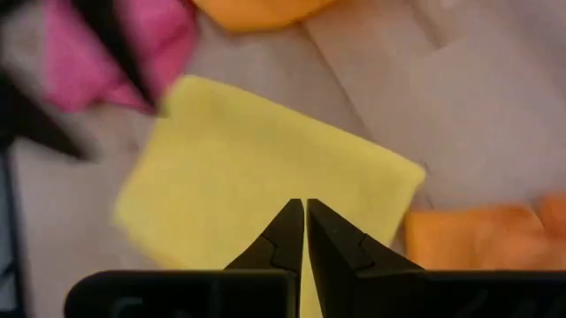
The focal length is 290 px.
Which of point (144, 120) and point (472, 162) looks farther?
point (144, 120)

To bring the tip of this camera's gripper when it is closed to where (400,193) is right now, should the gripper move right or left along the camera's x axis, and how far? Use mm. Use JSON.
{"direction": "right", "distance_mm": 67}

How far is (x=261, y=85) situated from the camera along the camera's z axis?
247 mm

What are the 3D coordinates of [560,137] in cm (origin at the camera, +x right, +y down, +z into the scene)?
(17.6, -1.5, 17.8)

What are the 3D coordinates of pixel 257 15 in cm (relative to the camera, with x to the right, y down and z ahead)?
(-2.0, -12.5, 24.5)

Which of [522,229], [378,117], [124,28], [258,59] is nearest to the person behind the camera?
[124,28]

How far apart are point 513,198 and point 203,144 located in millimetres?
222

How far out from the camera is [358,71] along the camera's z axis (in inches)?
8.92

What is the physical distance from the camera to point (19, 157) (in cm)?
31.0

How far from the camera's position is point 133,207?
0.790 ft

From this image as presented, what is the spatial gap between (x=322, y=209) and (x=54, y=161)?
321 millimetres

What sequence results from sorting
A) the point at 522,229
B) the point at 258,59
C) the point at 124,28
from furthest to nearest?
the point at 258,59 > the point at 522,229 > the point at 124,28

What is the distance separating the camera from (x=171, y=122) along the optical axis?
0.25 m

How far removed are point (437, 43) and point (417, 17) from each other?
0.094 ft

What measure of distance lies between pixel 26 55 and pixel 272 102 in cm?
34.0

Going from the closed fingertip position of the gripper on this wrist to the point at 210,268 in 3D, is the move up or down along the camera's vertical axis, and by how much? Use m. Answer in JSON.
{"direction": "down", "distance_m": 0.062}

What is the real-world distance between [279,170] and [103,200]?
0.17 metres

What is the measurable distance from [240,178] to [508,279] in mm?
200

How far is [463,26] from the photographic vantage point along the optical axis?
212 millimetres

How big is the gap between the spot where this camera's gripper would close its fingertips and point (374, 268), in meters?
0.05

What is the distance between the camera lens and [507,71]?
0.20 meters

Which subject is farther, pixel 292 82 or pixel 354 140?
pixel 292 82

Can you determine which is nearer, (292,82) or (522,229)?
(522,229)

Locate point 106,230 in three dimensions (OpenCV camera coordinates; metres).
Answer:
(-0.158, 0.063, 0.256)

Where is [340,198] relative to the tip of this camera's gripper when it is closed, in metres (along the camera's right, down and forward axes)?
(0.031, 0.008, 0.092)

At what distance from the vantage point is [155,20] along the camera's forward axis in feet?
0.86

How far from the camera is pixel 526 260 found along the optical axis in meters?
0.16
